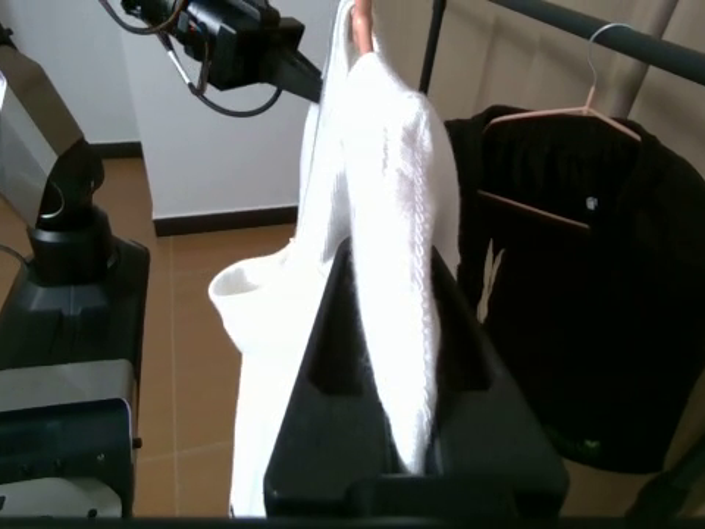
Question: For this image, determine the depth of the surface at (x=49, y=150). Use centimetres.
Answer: I'd estimate 44 cm.

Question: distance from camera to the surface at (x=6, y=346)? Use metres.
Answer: I'd say 0.47 m.

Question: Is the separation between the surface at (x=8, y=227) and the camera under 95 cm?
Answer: Nope.

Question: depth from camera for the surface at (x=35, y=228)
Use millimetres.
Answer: Depth: 491 mm.

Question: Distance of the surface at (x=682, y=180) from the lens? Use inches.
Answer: About 21 in from the camera.

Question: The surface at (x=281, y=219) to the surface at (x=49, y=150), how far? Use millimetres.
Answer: I'd say 1606 mm.

